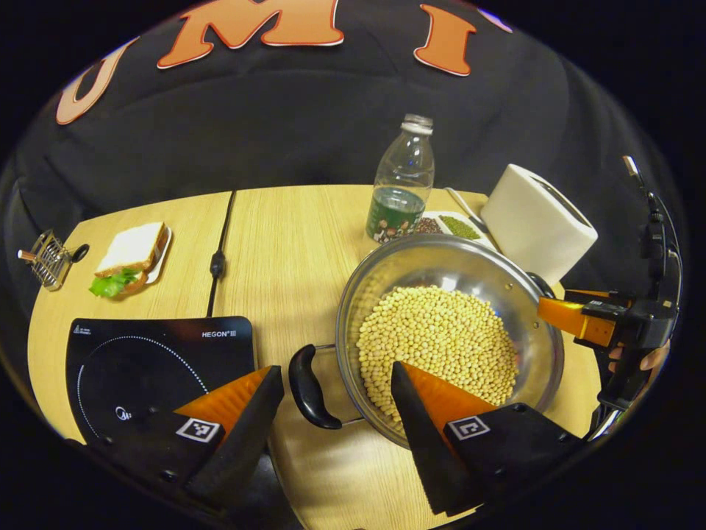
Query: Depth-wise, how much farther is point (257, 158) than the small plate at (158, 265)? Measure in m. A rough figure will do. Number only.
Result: 0.13
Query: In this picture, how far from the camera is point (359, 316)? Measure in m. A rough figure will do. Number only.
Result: 0.23
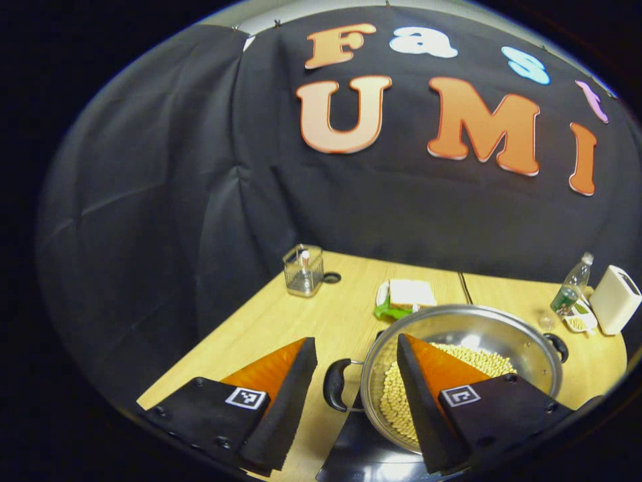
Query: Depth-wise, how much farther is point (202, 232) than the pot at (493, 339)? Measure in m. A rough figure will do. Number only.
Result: 0.39
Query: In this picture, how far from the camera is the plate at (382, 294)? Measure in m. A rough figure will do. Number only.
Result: 0.49
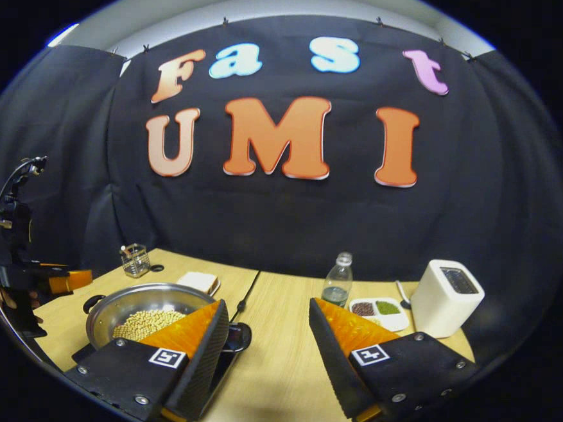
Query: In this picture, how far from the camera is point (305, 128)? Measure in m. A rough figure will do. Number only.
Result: 0.61
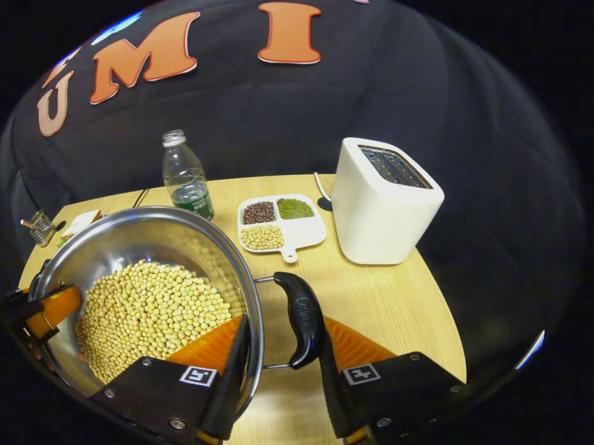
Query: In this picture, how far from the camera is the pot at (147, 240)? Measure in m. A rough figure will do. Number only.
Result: 0.20
